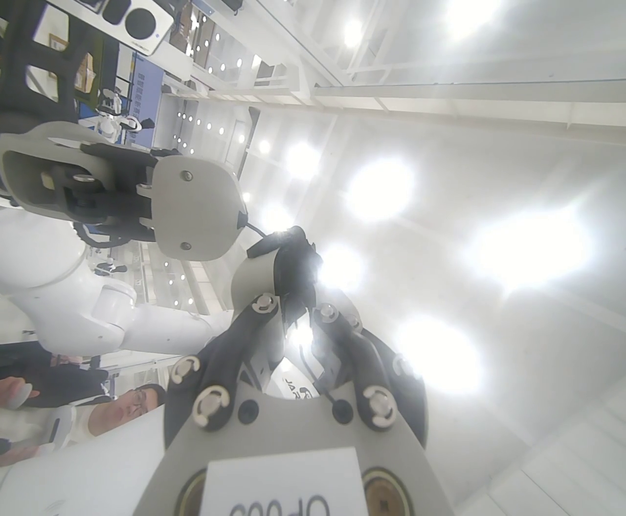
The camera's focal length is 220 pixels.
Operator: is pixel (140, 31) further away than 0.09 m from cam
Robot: yep
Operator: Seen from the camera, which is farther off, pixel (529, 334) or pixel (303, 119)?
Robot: pixel (303, 119)
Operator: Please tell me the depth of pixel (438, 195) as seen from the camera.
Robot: 3.89 m
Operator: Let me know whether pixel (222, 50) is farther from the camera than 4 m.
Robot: yep
